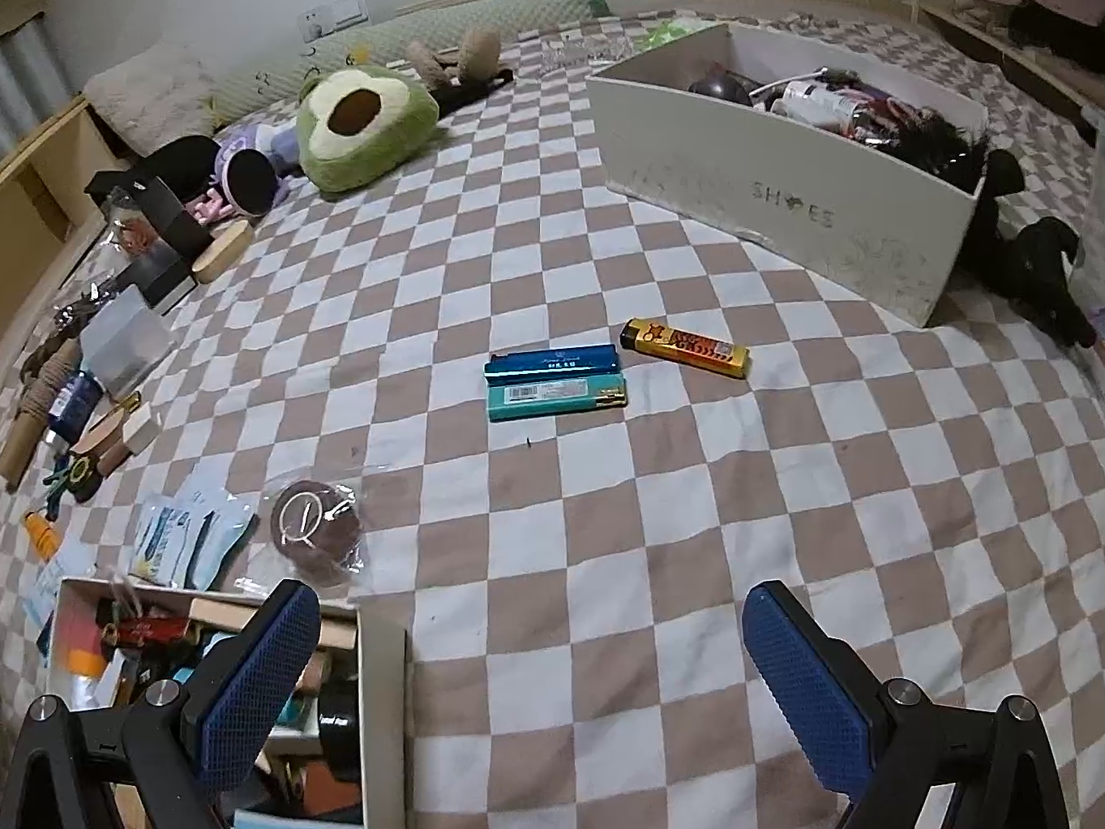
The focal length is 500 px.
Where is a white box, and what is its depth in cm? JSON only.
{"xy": [846, 210], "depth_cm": 25.7}
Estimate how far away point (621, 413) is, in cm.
27.9
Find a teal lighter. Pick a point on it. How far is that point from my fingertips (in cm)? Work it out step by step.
Where the fingertips would meet: pixel (538, 579), depth ~ 12.9 cm
Teal lighter: pixel (603, 390), depth ~ 28.3 cm
Ahead = object depth - fingertip depth = 28.3 - 12.9 = 15.4 cm
Right of the fingertips ~ 3.8 cm
Down from the fingertips ~ -6.5 cm
Total distance = sqrt(ahead**2 + right**2 + down**2) = sqrt(15.4**2 + 3.8**2 + (-6.5)**2) = 17.1 cm
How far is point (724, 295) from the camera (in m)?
0.318
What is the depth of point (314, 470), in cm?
29.9
